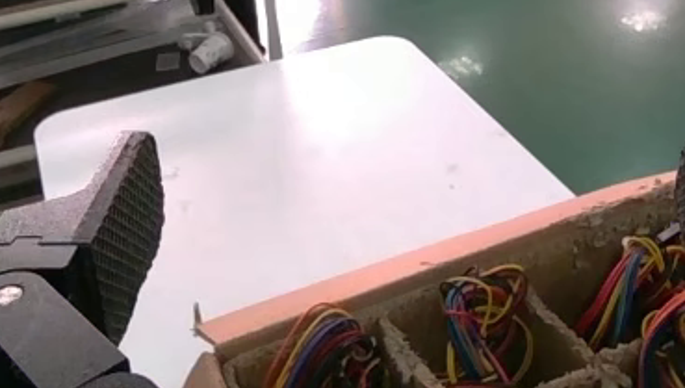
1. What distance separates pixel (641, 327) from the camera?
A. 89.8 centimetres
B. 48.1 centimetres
B. 48.1 centimetres
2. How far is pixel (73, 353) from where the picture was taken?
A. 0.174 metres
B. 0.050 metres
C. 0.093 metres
C. 0.093 metres
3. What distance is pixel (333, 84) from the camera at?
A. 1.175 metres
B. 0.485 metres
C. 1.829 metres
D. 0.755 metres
A. 1.175 metres
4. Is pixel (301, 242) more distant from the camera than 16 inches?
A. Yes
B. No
A. Yes
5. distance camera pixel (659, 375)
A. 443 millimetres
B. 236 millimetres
A. 443 millimetres
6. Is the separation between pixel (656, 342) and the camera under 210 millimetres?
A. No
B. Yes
A. No
